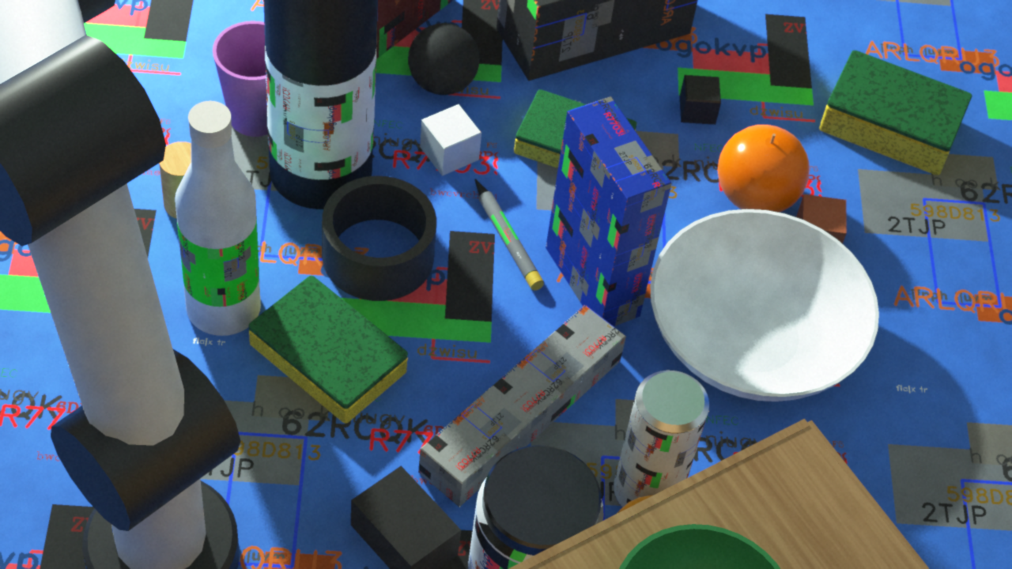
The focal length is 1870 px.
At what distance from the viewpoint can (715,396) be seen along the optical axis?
149.9 centimetres

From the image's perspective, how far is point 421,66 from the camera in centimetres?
162.5

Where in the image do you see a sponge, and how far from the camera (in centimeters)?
[328,348], 146.3 centimeters

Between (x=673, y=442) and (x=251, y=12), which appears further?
(x=251, y=12)

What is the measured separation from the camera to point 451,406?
58.00 inches

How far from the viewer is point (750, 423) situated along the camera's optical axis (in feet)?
4.88

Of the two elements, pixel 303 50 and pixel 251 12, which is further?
pixel 251 12

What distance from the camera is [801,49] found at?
1.74 meters

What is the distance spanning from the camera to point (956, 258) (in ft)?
5.26

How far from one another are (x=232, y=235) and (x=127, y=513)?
0.27 meters

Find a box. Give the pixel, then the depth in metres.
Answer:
(521, 404), 1.436 metres

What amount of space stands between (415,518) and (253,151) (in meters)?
0.41

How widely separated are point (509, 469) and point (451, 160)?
377 mm

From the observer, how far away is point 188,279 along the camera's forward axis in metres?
1.45

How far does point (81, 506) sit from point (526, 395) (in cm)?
34.6

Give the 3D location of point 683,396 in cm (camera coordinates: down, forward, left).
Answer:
(8.0, 133.5, -12.7)

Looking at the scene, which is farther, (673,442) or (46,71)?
(673,442)

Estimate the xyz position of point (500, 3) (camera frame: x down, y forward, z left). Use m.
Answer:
(-0.254, 1.688, 0.005)

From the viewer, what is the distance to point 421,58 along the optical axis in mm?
1623
